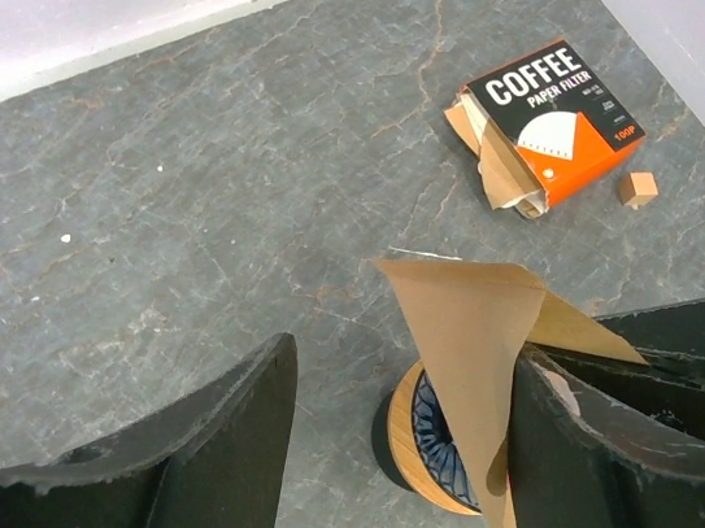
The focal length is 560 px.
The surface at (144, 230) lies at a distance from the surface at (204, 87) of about 16 centimetres.
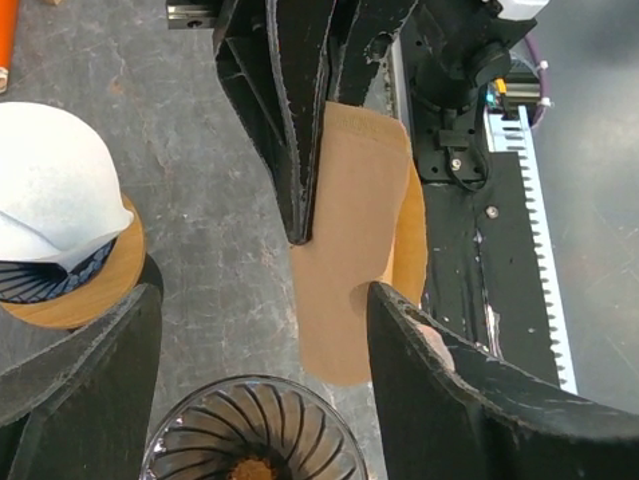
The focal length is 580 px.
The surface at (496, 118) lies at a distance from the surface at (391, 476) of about 51 centimetres.
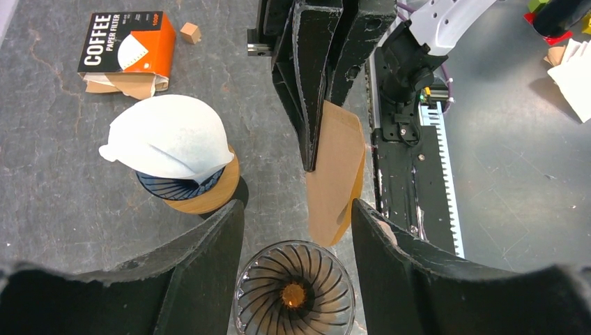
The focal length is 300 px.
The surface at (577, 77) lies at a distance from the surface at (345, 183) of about 66 centimetres.
